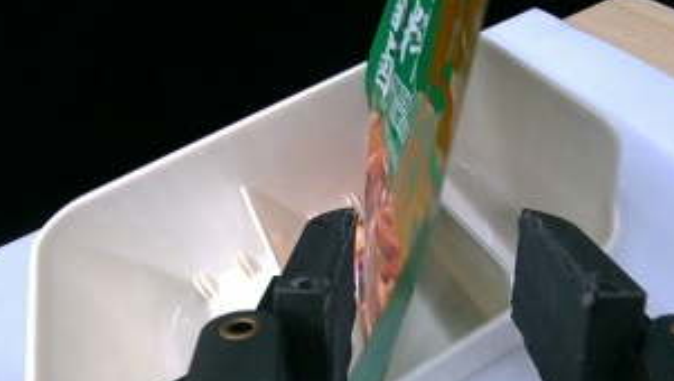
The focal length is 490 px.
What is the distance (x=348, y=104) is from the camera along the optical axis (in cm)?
26.4

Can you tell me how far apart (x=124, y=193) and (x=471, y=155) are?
194 mm

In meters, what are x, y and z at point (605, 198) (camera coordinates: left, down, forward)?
(-0.118, 0.003, 0.201)

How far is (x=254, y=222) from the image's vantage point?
0.912 feet

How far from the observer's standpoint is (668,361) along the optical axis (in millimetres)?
55

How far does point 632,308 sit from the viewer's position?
6.4 centimetres

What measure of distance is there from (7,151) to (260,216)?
86.9 cm

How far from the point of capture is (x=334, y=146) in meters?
0.275

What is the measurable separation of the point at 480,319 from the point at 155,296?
6.85 inches

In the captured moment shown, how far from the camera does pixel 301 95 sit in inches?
9.98

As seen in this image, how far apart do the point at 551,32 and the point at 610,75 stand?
0.079 metres

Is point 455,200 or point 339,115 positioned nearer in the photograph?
point 339,115

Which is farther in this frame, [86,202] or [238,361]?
[86,202]

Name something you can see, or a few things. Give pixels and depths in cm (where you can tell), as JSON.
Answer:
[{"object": "packet", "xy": [419, 110]}, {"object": "tray", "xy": [117, 267], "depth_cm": 25.7}]

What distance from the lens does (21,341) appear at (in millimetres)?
322

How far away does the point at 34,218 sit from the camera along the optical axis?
1.051m

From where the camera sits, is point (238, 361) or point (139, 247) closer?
point (238, 361)

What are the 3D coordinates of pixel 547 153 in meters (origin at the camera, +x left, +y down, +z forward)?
(-0.104, -0.018, 0.232)
